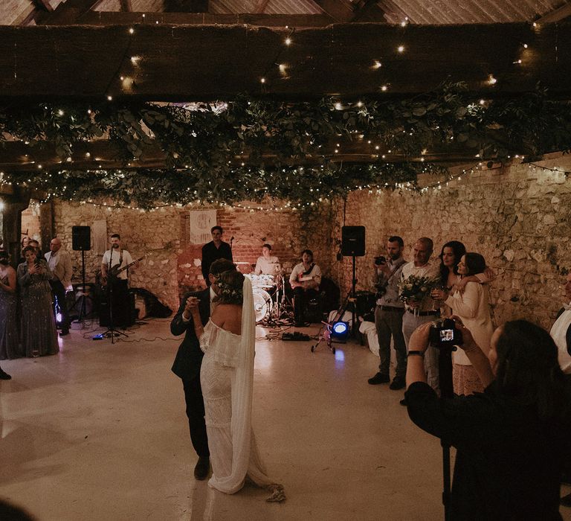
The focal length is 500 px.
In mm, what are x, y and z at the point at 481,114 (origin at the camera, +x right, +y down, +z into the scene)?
(1470, -1090, 3783)

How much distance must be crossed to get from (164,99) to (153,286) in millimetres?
8622

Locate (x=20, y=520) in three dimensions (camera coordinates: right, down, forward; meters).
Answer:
(-0.68, 0.67, 1.30)

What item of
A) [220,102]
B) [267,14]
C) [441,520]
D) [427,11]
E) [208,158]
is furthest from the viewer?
[267,14]

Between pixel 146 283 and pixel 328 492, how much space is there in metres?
8.91

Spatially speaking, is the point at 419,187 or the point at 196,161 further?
the point at 419,187

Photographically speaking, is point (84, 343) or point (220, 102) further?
point (84, 343)

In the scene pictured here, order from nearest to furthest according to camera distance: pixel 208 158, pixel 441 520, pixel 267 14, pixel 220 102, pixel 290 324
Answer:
pixel 441 520 → pixel 220 102 → pixel 208 158 → pixel 267 14 → pixel 290 324

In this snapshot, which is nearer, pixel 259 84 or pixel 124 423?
pixel 259 84

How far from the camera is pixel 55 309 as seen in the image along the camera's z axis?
30.6ft

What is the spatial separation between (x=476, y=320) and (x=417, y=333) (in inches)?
103

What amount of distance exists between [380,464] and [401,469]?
0.55 ft

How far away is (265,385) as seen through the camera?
591 cm

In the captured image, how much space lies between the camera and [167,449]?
4.13 meters

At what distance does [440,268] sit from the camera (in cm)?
505

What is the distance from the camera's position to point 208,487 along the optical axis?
3.50 metres

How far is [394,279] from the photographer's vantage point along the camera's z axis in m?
5.75

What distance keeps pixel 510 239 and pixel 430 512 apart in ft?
12.5

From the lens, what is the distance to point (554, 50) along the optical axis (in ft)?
11.1

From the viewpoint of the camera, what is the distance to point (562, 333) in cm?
332

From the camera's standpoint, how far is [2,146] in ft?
21.1

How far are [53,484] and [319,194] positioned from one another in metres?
6.85

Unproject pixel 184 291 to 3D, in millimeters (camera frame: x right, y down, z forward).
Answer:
(-2339, 717, 11711)
